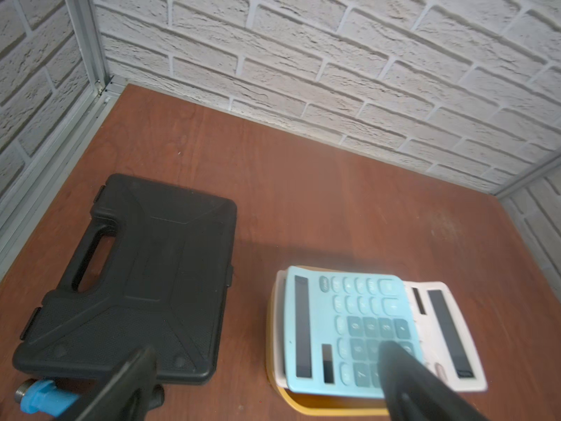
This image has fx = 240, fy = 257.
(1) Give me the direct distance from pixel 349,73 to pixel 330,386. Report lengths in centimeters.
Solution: 56.1 centimeters.
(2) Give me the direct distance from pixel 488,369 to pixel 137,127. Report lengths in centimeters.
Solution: 79.5 centimeters.
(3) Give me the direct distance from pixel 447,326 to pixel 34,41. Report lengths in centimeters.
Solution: 71.6 centimeters.
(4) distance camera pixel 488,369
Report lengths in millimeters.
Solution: 449 millimeters.
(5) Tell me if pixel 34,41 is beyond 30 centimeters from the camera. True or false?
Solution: True.
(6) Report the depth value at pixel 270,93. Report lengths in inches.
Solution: 22.5 inches.
